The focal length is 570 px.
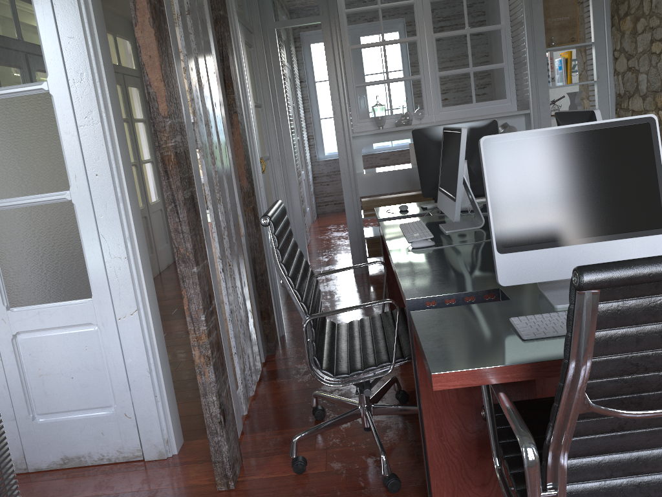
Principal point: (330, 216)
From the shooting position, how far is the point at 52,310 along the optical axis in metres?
2.36

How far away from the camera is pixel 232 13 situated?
3.41 m

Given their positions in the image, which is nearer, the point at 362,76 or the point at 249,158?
the point at 249,158

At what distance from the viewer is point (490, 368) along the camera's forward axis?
1268 millimetres

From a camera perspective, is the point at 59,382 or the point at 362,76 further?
the point at 362,76

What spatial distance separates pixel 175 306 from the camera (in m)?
4.75

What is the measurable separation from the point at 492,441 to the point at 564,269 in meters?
0.50

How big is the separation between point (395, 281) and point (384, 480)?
1328 mm

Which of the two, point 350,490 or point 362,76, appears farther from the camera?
point 362,76

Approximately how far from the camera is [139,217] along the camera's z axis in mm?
2384

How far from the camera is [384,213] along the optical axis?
11.3 feet

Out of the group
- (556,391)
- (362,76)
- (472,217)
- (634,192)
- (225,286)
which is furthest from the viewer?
(362,76)

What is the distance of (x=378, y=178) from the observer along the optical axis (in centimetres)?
486

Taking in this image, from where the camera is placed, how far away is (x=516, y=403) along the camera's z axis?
1.58 m

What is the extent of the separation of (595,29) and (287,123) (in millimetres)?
2606

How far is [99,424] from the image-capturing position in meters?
2.44

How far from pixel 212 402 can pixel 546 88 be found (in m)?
3.82

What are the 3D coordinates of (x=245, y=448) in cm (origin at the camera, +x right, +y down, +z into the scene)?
(-37, 99, 244)

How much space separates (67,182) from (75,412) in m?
0.99

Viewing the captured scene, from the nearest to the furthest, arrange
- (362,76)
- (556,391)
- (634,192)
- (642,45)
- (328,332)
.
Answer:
(556,391), (634,192), (328,332), (642,45), (362,76)

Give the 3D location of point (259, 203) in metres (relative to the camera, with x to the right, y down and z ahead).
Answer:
(-0.44, -0.08, 3.55)

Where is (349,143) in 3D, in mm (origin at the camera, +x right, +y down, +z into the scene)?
(154, -607, 4799)

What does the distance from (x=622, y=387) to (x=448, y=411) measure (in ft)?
2.40
